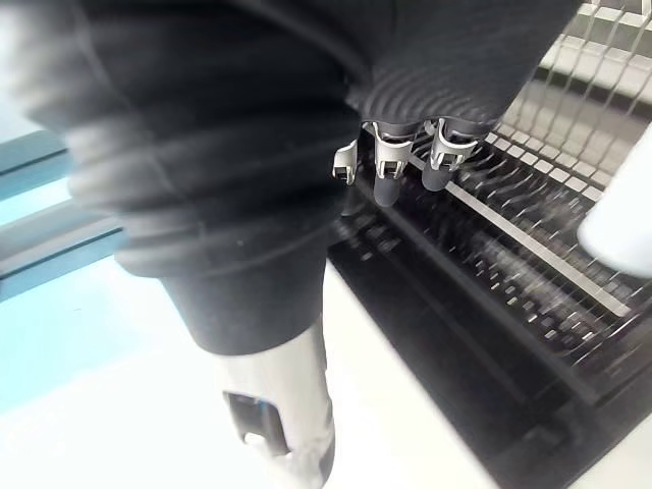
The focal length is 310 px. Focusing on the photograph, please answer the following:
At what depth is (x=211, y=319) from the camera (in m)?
0.068

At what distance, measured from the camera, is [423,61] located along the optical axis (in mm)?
63

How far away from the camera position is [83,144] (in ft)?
0.164

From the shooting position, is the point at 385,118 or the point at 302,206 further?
the point at 385,118

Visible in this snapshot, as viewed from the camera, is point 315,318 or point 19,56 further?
point 315,318

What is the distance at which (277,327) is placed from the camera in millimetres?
70

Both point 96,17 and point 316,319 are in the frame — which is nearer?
point 96,17

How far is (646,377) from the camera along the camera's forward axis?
0.235 metres

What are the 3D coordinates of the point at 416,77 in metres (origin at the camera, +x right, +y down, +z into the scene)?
(0.022, -0.040, 0.068)

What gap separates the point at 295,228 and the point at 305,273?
0.013 metres

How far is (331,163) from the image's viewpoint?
0.205ft

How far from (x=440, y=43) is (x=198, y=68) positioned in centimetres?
4.6

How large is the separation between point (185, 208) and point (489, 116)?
0.083 m

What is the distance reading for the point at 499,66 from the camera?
66mm

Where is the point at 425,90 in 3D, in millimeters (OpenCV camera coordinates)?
(25, -39, 72)

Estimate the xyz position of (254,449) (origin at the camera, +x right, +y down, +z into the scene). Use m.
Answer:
(-0.018, 0.053, 0.085)

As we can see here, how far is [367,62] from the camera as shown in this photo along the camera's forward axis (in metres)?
0.058

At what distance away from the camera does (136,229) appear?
0.189 ft

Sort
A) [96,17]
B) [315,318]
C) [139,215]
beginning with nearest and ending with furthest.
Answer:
[96,17], [139,215], [315,318]

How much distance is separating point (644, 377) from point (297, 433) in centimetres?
30.6

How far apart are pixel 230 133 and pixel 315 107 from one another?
0.016 m

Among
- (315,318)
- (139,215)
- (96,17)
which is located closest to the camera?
(96,17)

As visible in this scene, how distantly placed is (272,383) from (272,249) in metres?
0.036
